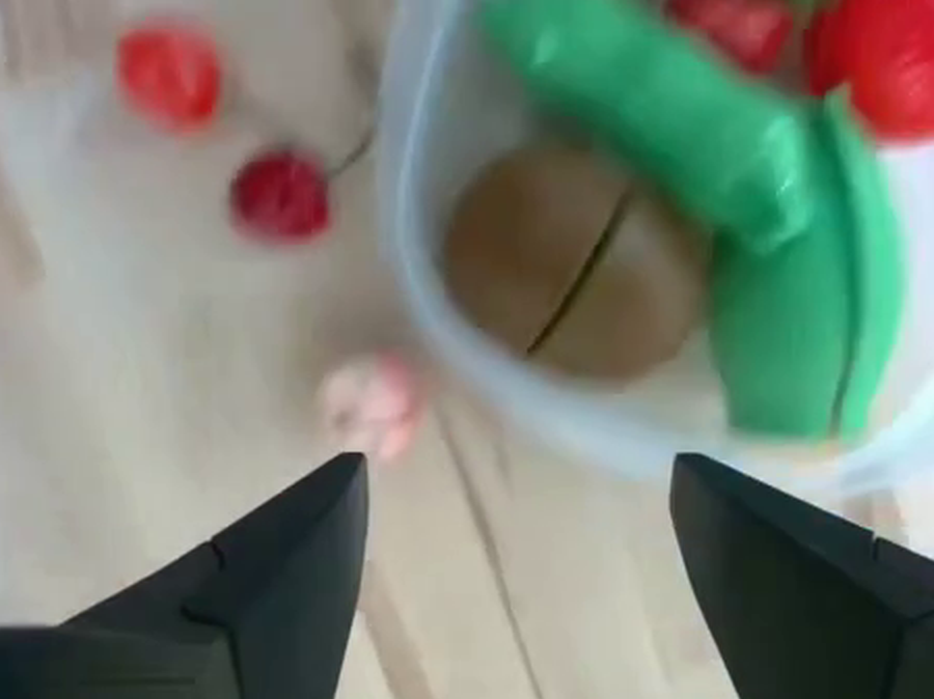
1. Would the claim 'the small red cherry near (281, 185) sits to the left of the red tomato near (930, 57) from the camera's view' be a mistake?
no
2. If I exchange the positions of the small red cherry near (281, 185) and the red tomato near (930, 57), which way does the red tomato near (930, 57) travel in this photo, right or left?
left
